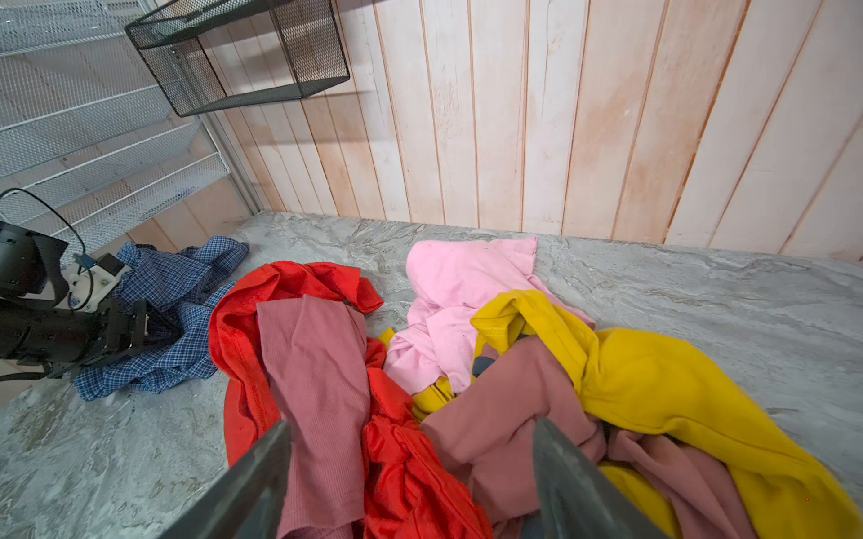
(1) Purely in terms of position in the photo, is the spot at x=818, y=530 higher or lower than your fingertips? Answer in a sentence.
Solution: In the photo, the spot at x=818, y=530 appears lower than the fingertips.
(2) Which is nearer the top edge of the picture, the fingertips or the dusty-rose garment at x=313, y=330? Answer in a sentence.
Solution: The dusty-rose garment at x=313, y=330 is closer to the top edge than the fingertips.
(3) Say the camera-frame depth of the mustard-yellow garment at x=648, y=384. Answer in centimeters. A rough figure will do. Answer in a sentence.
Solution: The mustard-yellow garment at x=648, y=384 is at a depth of 22 centimetres.
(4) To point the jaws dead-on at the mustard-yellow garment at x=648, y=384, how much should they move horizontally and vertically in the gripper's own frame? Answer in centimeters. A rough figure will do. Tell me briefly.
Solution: It's 18 centimetres right and 9 centimetres down.
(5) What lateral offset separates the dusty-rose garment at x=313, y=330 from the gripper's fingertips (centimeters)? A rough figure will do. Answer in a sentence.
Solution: Lining my fingers up with the dusty-rose garment at x=313, y=330 takes a sideways move of 11 centimetres left.
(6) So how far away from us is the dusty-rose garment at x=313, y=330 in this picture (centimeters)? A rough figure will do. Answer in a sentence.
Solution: From where the picture was taken, the dusty-rose garment at x=313, y=330 is about 34 centimetres away.
